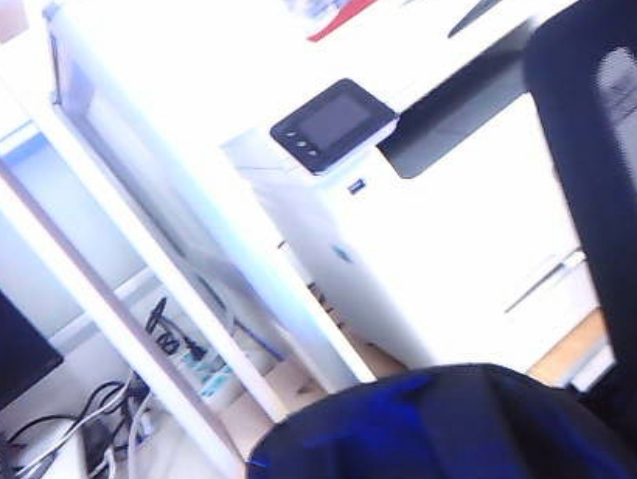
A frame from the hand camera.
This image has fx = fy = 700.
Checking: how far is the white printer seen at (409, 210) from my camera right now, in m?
0.628 metres.
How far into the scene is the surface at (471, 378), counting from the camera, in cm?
47.2 centimetres.
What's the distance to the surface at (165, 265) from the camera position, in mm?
656 millimetres.
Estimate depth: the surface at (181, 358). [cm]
105.2 centimetres.
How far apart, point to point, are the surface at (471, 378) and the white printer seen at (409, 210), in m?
0.198 metres.
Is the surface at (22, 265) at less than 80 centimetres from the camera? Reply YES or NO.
NO.
